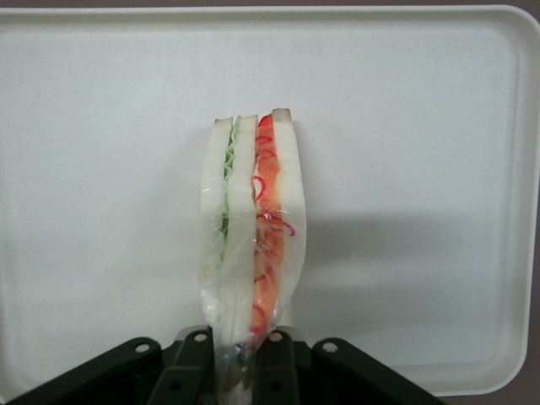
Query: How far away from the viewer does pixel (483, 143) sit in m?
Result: 0.226
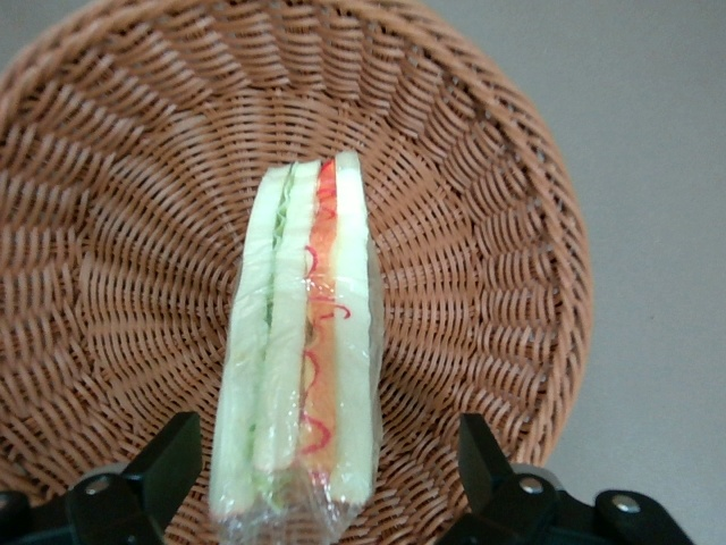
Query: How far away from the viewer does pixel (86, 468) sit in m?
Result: 0.217
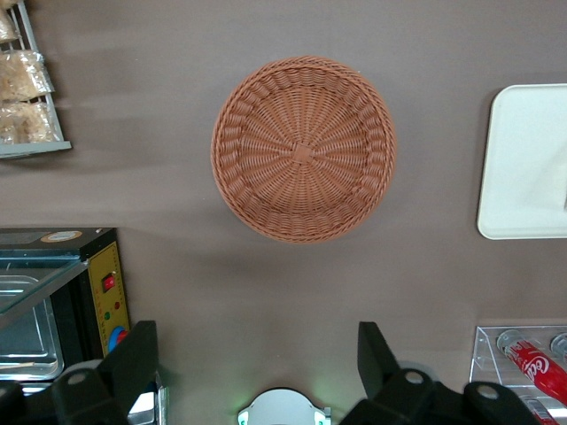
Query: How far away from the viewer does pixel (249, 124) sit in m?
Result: 0.572
